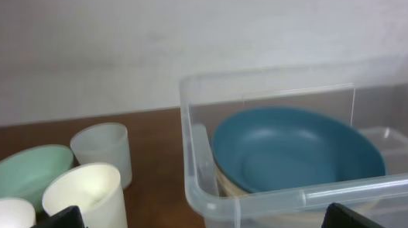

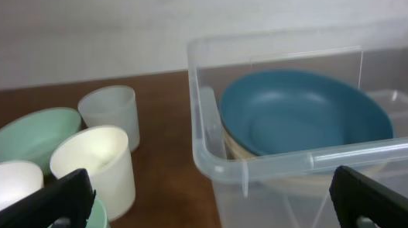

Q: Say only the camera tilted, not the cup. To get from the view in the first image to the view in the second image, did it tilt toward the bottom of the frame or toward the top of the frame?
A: toward the bottom of the frame
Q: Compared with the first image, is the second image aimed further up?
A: no
